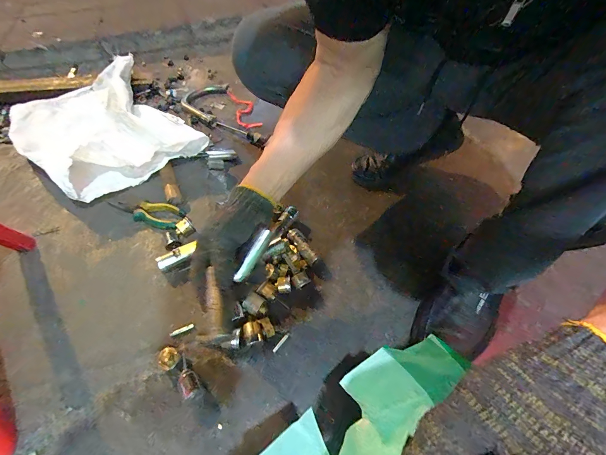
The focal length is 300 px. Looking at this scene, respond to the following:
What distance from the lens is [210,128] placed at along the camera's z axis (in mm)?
785

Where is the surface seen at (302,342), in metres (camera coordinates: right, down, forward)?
(0.000, 0.177, 0.459)

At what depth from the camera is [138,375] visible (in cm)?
42.2

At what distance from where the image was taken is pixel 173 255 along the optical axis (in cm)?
50.8

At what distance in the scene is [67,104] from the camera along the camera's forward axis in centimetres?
80.5

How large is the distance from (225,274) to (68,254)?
0.355 meters

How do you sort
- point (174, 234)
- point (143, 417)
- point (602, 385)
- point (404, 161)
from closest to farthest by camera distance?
point (602, 385)
point (143, 417)
point (174, 234)
point (404, 161)

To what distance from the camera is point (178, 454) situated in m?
0.371

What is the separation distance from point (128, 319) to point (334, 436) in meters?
0.350

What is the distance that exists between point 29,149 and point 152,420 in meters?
0.604

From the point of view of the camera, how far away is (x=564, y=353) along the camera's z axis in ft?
0.517

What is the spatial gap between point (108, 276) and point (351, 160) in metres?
0.539

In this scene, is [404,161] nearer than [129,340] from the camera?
No

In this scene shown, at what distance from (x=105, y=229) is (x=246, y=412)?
42.4cm

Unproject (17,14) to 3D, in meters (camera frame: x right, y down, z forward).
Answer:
(-1.107, -0.826, 1.144)

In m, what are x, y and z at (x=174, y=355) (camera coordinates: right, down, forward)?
(-0.181, 0.180, 0.418)

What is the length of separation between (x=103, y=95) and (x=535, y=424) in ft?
3.425

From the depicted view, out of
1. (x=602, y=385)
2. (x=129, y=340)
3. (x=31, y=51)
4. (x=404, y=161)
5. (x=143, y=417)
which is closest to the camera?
(x=602, y=385)

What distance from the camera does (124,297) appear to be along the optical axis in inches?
19.38

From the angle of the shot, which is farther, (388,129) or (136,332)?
(388,129)

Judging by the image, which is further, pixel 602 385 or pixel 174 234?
pixel 174 234

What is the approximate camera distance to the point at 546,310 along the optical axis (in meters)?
0.479

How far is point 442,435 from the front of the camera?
16.2 centimetres
